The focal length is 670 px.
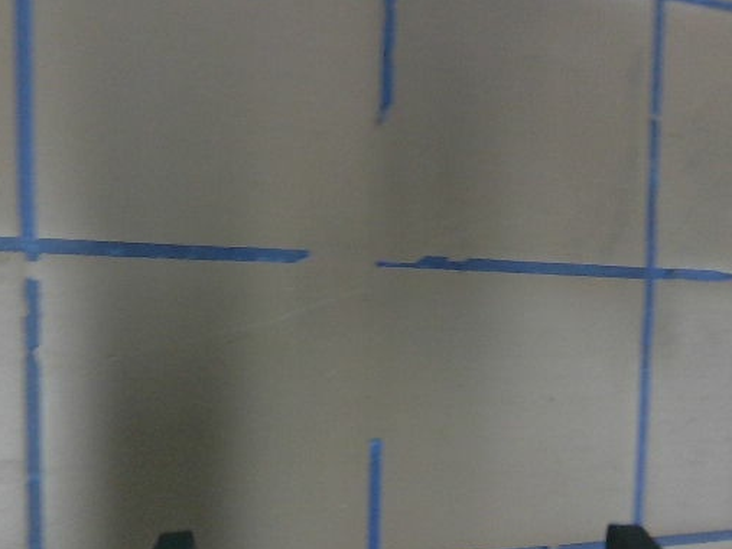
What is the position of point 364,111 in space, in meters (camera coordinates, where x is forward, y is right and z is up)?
(0.494, -0.001, 0.118)

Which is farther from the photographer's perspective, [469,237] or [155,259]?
[469,237]

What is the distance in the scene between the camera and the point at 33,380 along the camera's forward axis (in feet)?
1.395

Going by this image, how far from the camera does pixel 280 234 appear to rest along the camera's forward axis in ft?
1.556

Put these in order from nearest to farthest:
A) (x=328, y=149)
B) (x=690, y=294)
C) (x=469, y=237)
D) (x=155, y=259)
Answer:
(x=155, y=259) → (x=328, y=149) → (x=469, y=237) → (x=690, y=294)

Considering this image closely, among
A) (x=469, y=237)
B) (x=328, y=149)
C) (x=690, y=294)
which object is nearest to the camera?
(x=328, y=149)

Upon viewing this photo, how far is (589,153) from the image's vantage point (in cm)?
55.7

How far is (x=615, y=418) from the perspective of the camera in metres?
0.571

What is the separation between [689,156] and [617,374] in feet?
0.648

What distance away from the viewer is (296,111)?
47.8cm

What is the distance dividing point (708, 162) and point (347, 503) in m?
0.422

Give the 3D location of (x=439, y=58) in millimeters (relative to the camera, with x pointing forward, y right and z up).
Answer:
(512, 55, 162)

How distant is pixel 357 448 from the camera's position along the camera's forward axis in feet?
1.625

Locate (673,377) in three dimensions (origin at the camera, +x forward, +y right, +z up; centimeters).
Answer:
(58.9, 26.8, -9.0)

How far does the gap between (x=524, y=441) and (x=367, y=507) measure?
0.462 feet

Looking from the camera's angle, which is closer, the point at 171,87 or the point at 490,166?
the point at 171,87

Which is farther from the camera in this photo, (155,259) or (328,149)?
(328,149)

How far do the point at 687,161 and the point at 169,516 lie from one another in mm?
508

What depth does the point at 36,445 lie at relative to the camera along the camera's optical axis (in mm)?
426

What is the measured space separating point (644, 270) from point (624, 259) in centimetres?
2.3

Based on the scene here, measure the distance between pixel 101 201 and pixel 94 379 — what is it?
4.63 inches

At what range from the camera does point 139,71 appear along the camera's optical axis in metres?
0.443

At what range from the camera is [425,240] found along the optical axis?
511 mm
